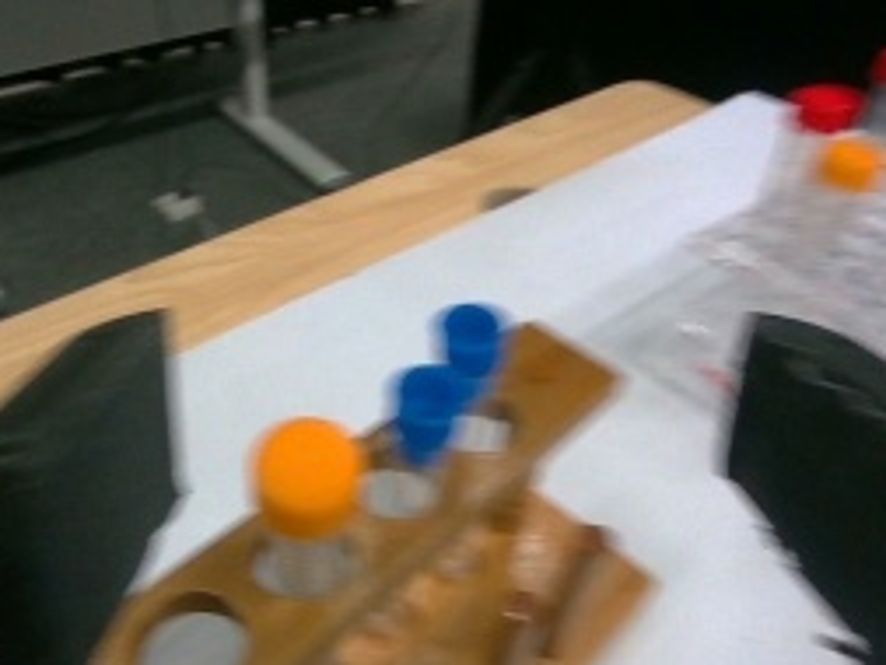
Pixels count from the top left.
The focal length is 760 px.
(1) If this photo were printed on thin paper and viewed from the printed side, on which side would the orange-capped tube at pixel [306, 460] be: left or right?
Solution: Left.
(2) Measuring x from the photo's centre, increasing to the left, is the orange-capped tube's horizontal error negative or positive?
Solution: Positive.
